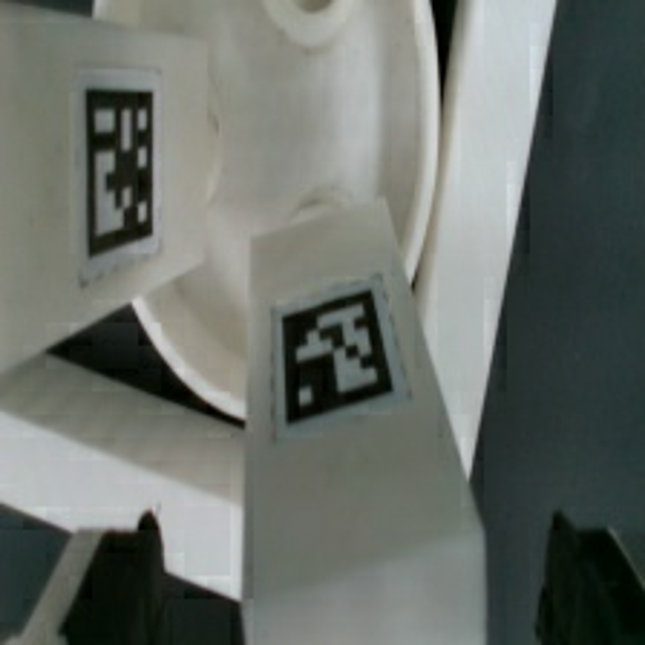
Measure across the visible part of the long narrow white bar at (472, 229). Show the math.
True size: about 2.2 cm
Edges: (433, 223), (510, 236)
Apparent size = sqrt((510 - 433)^2 + (236 - 223)^2) = 78 px
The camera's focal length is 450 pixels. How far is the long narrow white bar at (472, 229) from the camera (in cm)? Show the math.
Depth = focal length * true size / apparent size = 450 * 2.2 / 78 = 12.7 cm
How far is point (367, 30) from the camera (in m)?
0.147
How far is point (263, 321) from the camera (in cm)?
10.7
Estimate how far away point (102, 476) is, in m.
0.158
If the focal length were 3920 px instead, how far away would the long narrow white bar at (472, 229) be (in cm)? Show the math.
Depth = focal length * true size / apparent size = 3920 * 2.2 / 78 = 110.6 cm
